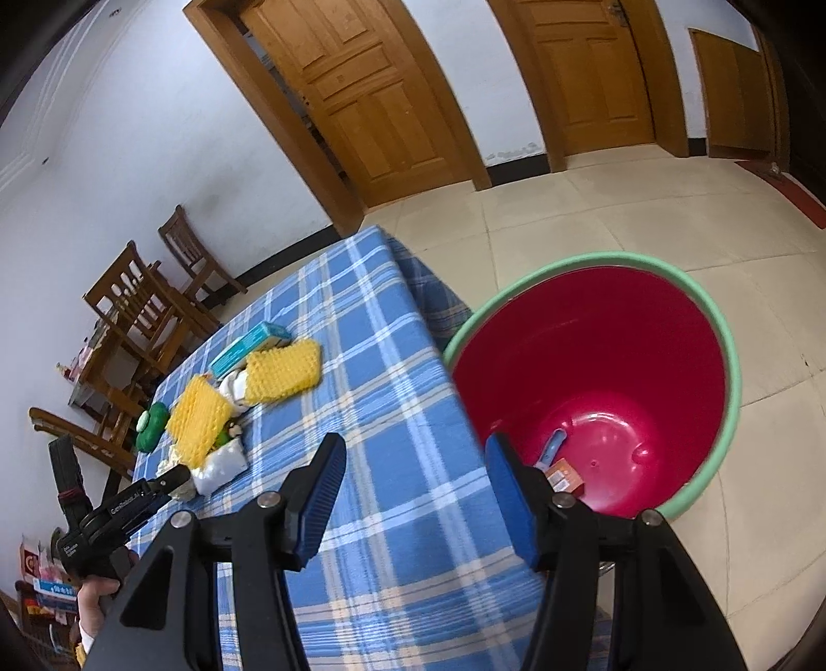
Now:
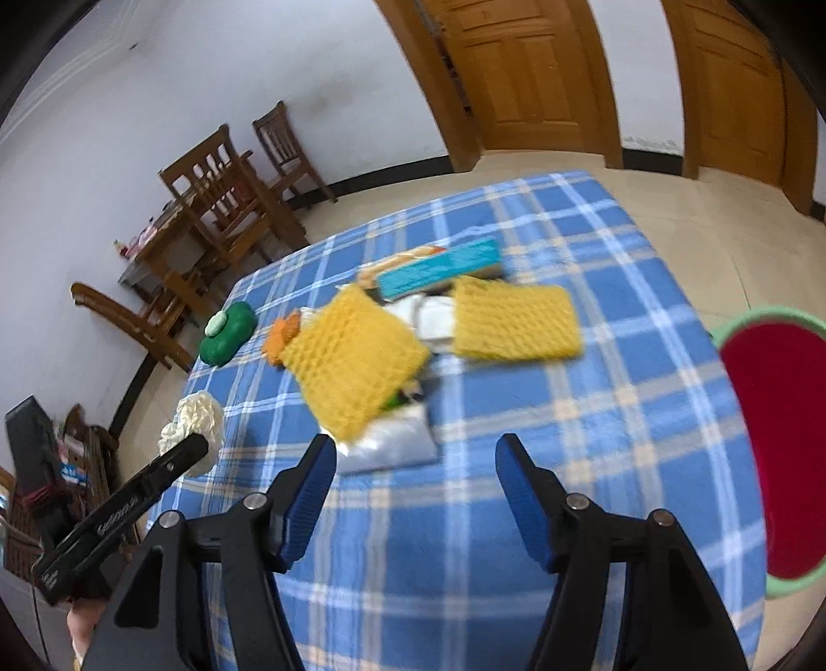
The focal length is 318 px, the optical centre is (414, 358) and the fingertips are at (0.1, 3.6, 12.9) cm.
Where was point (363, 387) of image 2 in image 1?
[200, 435]
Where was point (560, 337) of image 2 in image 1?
[300, 376]
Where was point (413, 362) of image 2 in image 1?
[221, 414]
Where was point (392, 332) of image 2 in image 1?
[213, 399]
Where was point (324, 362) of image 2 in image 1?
[185, 426]
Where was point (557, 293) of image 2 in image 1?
[306, 344]
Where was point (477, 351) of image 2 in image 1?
[257, 399]
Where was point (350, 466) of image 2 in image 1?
[208, 486]
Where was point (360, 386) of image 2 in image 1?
[199, 435]
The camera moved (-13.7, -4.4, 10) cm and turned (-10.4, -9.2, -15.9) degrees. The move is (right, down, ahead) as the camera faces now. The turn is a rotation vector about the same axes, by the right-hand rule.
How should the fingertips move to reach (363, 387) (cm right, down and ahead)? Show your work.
In image 1: (200, 435)
Lens distortion: too large to triangulate
Estimated depth: about 18.2 cm
Right of the camera = (x - centre x) * depth / focal length = (363 - 414) * 18.2 / 318 = -2.9 cm
Down from the camera = (y - centre y) * depth / focal length = (387 - 358) * 18.2 / 318 = 1.7 cm
Offset = (right, down, depth) - fingertips = (-2.9, 1.7, 18.2) - (0.1, 3.6, 12.9) = (-3.0, -1.9, 5.3) cm
Between the fingers? no
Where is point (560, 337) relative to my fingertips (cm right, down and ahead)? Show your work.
In image 1: (300, 376)
Lens distortion: too large to triangulate
Estimated depth: about 17.5 cm
Right of the camera: about 8.7 cm
Down from the camera: about -1.3 cm
Offset = (right, down, depth) - fingertips = (8.7, -1.3, 17.5) - (0.1, 3.6, 12.9) = (8.6, -4.9, 4.6) cm
Between the fingers? no
